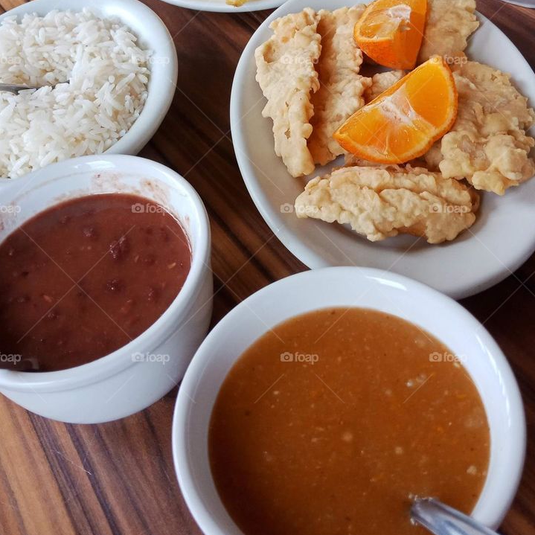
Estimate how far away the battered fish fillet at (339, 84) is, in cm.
53.2
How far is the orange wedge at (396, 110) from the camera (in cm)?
47.0
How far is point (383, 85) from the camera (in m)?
0.523
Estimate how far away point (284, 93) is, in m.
0.518
